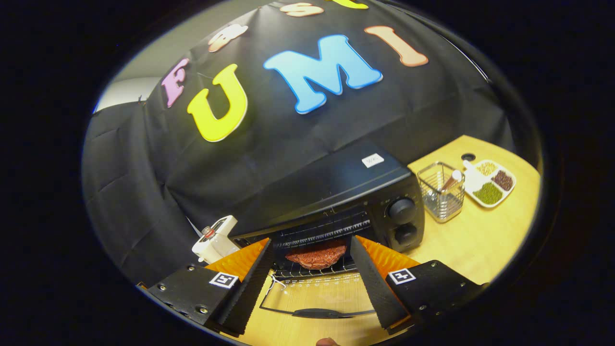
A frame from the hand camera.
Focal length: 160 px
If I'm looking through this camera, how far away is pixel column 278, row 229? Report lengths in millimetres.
Estimated at 212mm.
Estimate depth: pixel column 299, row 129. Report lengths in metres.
I'd say 0.519m.
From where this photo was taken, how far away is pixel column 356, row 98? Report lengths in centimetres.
That's 43.9cm.
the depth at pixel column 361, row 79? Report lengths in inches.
Pixel column 361, row 79 sits about 15.8in away.
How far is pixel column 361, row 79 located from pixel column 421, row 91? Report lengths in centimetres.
They're about 24.1cm apart.
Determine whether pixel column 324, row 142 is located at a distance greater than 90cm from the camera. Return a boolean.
false
